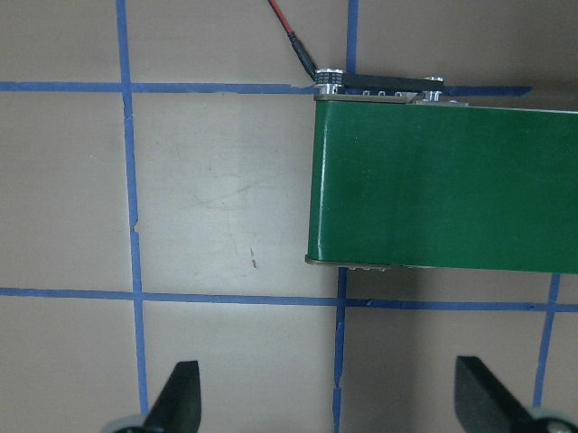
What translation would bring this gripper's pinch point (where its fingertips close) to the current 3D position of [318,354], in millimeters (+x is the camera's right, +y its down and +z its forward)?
(20, 107, 342)

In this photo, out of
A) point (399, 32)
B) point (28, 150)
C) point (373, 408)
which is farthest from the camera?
point (373, 408)

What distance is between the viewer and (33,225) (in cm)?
48.2

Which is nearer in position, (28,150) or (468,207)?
(468,207)

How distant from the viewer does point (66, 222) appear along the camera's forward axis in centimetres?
48.0

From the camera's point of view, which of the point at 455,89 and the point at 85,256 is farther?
the point at 85,256

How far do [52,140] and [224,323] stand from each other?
0.282 metres

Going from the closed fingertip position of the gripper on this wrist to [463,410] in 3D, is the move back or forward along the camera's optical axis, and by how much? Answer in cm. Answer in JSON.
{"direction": "back", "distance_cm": 2.2}

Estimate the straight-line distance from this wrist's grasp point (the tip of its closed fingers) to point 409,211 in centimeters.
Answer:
25.8

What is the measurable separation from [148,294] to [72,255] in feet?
0.323

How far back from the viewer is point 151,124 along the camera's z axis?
0.454 meters

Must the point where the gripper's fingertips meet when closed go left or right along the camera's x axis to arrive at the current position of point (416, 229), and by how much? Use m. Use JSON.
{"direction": "right", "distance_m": 0.105}

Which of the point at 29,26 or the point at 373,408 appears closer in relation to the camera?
the point at 29,26

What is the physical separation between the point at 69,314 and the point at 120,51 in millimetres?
311

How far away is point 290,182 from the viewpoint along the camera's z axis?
1.514 ft

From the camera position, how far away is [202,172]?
463 mm

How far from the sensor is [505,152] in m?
0.378

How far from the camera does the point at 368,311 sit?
489 mm

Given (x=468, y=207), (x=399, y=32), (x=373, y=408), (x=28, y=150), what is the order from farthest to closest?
1. (x=373, y=408)
2. (x=28, y=150)
3. (x=399, y=32)
4. (x=468, y=207)

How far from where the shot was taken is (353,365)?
504mm

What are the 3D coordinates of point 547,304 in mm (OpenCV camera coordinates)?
(293, 99, 478)

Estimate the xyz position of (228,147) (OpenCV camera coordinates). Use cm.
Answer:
(-6.9, -7.7, 45.6)

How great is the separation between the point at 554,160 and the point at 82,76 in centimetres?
47.7

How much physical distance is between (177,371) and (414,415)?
1.519 ft

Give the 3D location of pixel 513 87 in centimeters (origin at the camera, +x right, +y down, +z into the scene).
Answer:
(23.0, -13.6, 43.2)

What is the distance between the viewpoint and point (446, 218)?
39.0 centimetres

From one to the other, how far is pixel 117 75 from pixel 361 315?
1.244 ft
